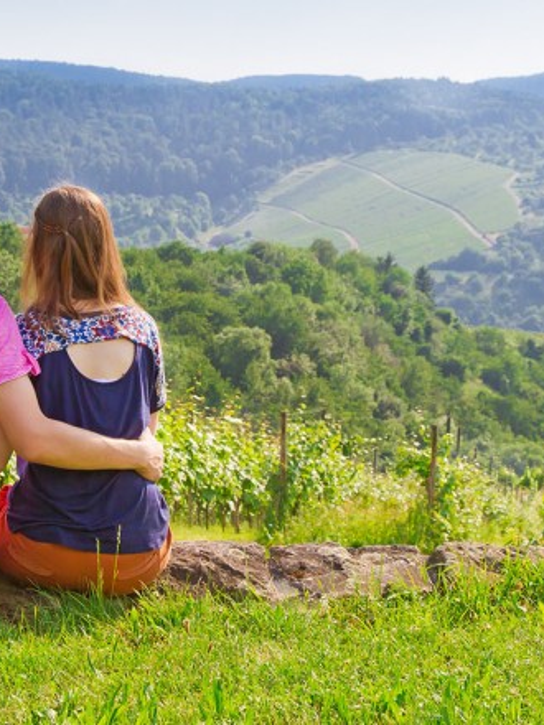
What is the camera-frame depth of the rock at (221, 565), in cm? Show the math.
Opposite edges: (165, 571), (273, 579)
True span across the line of sight ≈ 31.5 cm
Apparent span = √((273 − 165)² + (579 − 571)²) = 108 px
Focal length ≈ 1080 px
Distance = focal length × true span ÷ apparent span = 1080 × 31.5 ÷ 108 = 315.0 cm
